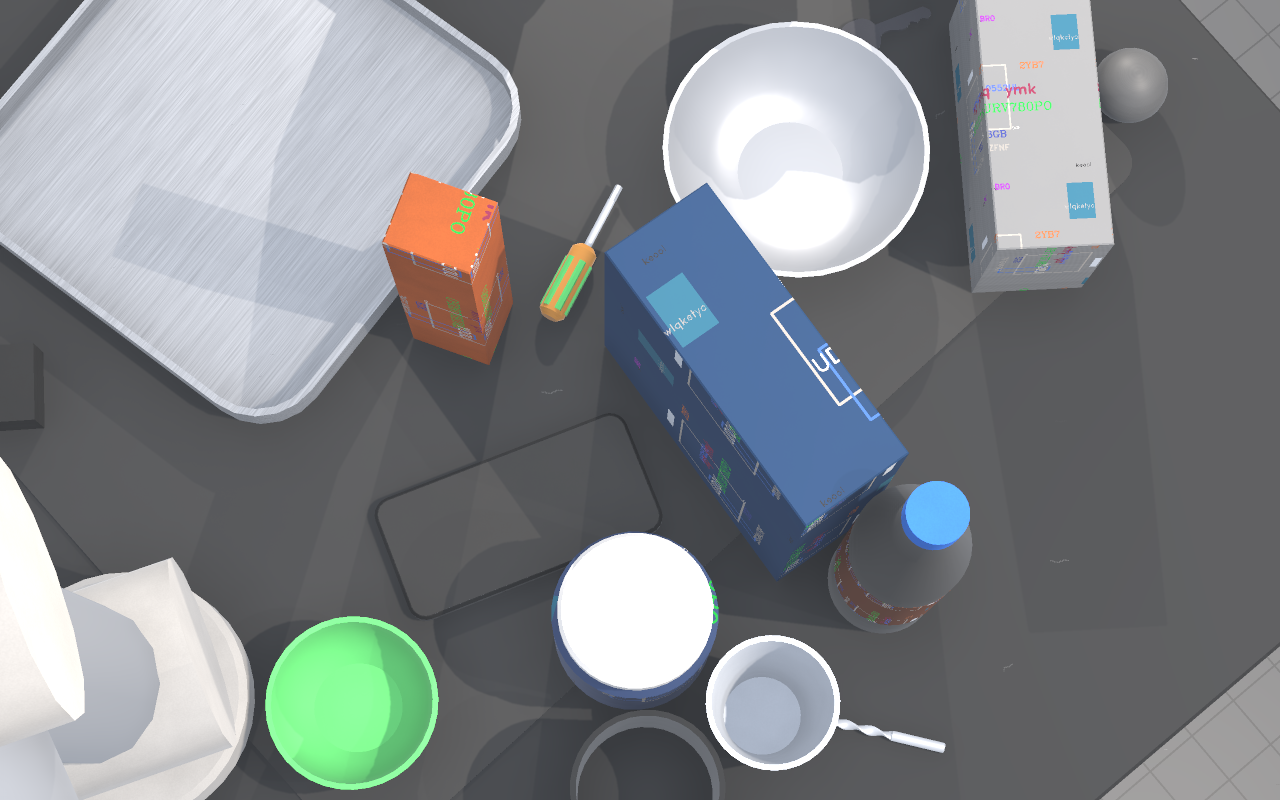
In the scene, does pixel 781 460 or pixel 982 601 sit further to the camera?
pixel 982 601

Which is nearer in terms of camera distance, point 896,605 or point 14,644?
point 14,644

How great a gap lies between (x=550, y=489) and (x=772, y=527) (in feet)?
0.519

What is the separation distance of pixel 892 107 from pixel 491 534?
13.05 inches

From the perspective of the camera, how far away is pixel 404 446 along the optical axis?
52.69 inches

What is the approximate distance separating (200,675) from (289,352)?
231 mm

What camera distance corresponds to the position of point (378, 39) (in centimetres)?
138.5

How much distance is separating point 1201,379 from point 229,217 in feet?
1.844

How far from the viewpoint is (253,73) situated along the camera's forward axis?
1.380m

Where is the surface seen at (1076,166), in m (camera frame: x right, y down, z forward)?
(0.235, -0.126, 1.282)

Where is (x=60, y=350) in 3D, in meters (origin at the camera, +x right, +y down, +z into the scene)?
(-0.328, -0.028, 1.347)

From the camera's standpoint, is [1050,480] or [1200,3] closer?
[1050,480]

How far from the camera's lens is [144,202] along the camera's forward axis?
1.363 meters

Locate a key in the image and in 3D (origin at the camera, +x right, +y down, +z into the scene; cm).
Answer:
[890,25], at (14.6, -21.9, 139.1)

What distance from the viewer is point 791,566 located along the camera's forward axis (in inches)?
50.96

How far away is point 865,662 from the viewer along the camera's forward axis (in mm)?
1318

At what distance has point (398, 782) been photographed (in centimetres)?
129.9

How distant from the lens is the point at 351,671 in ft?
4.290
